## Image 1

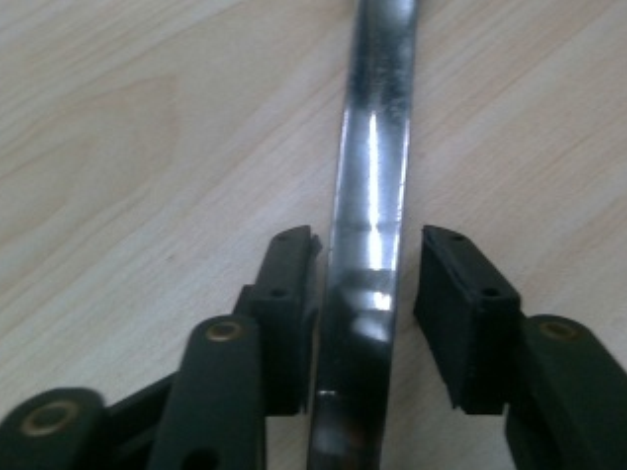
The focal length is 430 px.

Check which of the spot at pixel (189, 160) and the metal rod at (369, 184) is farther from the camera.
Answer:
spot at pixel (189, 160)
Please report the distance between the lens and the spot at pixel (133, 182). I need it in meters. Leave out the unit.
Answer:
0.119
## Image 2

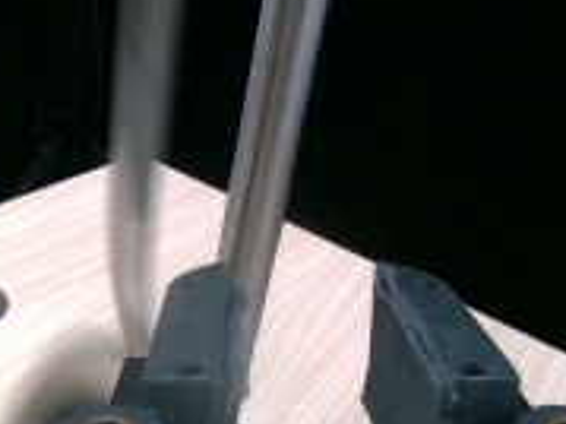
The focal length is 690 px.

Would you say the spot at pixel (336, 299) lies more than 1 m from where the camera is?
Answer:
no
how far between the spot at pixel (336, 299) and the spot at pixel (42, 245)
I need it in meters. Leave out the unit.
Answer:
0.208
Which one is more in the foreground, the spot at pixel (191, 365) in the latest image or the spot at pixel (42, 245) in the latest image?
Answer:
spot at pixel (191, 365) in the latest image
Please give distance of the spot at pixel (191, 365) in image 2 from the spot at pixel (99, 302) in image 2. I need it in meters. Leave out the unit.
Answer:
0.362
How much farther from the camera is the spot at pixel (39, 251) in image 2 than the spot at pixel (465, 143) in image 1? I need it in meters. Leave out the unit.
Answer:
0.335
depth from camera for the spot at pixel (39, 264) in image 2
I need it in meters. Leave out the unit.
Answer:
0.443
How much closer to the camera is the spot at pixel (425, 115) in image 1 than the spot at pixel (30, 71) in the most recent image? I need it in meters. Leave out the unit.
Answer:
1.194
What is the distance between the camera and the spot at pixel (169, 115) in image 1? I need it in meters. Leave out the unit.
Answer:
0.122
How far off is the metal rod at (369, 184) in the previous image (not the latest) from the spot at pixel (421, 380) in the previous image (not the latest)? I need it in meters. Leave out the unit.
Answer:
0.054
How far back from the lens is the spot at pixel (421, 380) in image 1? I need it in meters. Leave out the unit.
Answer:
0.110
